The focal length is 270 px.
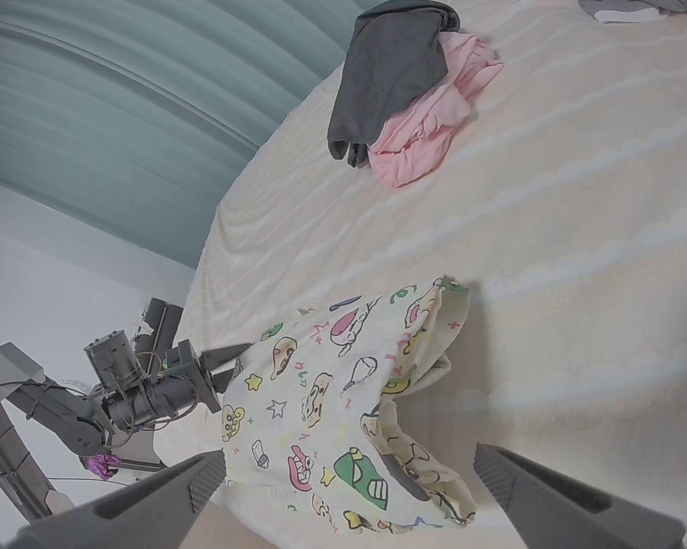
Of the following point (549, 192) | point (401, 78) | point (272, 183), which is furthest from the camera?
point (272, 183)

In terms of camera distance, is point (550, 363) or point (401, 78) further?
point (401, 78)

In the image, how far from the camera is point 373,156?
1.102 ft

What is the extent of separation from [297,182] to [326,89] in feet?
1.768

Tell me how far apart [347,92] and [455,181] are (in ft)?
0.651

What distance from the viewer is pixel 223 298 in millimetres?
676

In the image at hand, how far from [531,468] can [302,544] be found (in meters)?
0.276

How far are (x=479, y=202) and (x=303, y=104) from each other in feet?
3.654

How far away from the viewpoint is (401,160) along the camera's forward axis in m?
0.293

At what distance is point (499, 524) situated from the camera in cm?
10.2

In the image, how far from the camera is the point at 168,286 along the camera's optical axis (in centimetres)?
235.8

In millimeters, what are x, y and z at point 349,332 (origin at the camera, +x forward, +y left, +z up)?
(212, -5, -47)

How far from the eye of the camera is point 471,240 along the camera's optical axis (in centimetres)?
21.5

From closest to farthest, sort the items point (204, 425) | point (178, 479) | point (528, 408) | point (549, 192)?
point (178, 479) → point (528, 408) → point (549, 192) → point (204, 425)

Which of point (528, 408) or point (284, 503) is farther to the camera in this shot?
point (284, 503)

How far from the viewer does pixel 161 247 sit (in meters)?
2.288

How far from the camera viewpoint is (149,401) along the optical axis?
0.262 meters

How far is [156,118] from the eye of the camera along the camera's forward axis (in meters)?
1.336

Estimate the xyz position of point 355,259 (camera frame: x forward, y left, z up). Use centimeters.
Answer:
(31.8, -1.4, 1.7)

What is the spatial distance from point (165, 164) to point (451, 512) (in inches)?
85.33

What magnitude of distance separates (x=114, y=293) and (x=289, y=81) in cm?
227.8

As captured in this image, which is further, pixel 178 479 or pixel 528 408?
pixel 528 408

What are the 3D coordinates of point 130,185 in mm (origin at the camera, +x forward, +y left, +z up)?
(1692, 1601, 739)
